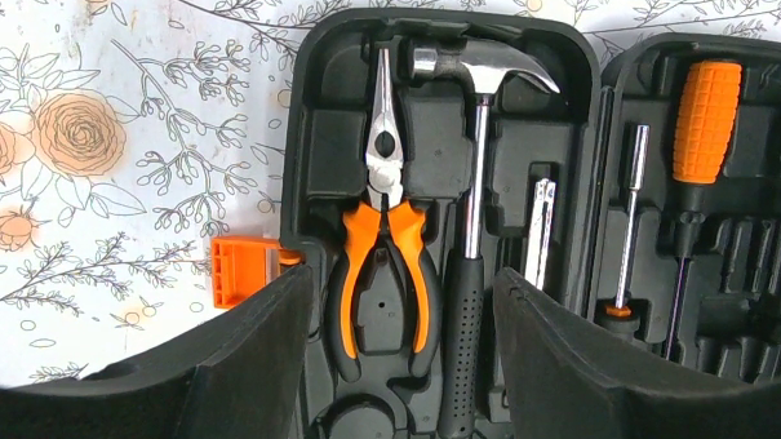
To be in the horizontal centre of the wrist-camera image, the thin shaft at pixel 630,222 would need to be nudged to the left.
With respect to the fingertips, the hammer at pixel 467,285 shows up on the right side of the frame.
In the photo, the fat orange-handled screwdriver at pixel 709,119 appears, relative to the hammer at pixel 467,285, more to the right.
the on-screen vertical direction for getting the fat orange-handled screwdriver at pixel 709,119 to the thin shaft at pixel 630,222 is down
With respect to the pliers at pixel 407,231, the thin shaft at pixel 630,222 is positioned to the right in the frame.
